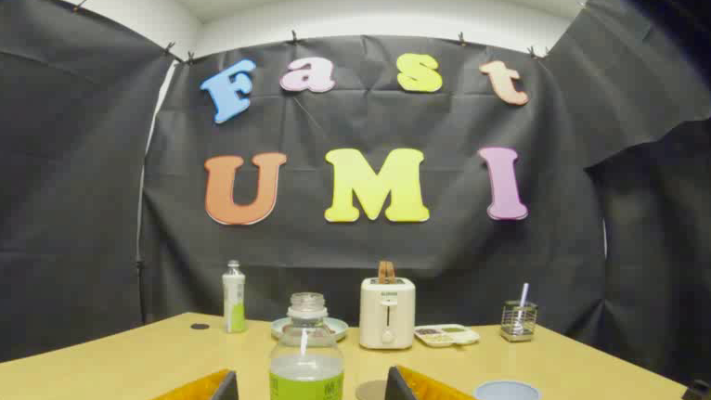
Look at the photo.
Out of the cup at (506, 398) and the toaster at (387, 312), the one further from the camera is the toaster.
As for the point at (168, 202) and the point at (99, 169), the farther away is the point at (168, 202).
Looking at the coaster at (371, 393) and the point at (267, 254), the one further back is the point at (267, 254).
